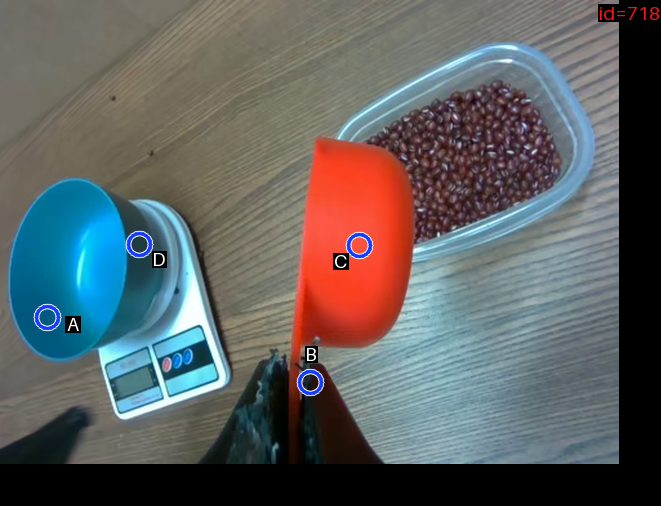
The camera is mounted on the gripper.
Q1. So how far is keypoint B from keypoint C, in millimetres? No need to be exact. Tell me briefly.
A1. Straight-line distance, keypoint B to keypoint C: 30 millimetres.

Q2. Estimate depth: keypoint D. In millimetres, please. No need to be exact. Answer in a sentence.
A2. Relative to the camera, keypoint D sits at a depth of 366 millimetres.

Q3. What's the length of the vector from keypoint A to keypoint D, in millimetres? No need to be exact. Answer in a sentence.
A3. The vector from keypoint A to keypoint D has a length of 149 millimetres.

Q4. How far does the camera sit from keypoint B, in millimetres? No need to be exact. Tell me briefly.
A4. Measured from the camera, keypoint B is 80 millimetres away.

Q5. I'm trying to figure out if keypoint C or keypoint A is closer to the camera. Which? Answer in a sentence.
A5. Of keypoint C and keypoint A, the lower depth value goes to keypoint C.

